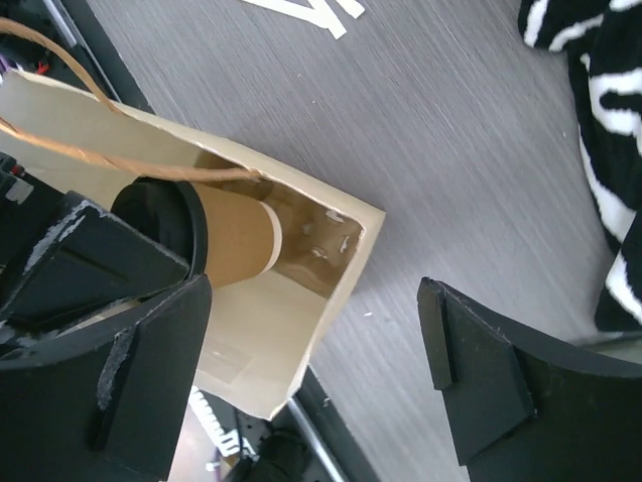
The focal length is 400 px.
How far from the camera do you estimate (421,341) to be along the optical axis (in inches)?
17.77

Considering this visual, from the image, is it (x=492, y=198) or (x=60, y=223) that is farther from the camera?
(x=492, y=198)

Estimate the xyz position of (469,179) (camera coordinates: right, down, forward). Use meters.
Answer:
(0.160, -0.066, 0.424)

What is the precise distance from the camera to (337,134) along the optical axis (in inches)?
17.61

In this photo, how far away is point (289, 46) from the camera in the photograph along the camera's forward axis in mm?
448

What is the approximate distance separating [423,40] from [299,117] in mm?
156

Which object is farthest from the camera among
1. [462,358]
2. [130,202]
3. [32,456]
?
[130,202]

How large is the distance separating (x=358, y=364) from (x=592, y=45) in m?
0.392

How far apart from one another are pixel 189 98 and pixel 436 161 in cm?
30.3

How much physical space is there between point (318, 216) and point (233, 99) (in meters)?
0.174

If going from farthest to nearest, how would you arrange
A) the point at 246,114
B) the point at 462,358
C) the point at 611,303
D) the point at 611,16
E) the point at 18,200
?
the point at 246,114
the point at 611,303
the point at 611,16
the point at 18,200
the point at 462,358

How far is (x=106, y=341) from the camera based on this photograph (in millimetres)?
84

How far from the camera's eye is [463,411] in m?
0.109

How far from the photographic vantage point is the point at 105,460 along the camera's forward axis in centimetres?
8.1

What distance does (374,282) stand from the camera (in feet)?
1.495

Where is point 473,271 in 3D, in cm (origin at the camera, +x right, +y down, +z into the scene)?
(16.7, 3.4, 43.3)

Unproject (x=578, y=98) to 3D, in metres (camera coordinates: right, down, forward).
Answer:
(0.251, -0.140, 0.381)

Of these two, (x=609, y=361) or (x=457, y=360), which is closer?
(x=609, y=361)

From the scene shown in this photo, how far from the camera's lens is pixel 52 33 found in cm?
49.0

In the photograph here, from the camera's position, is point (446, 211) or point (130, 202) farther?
point (446, 211)

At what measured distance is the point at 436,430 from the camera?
0.458 m

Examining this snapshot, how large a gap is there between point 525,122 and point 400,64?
145 mm

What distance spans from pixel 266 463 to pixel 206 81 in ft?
1.431
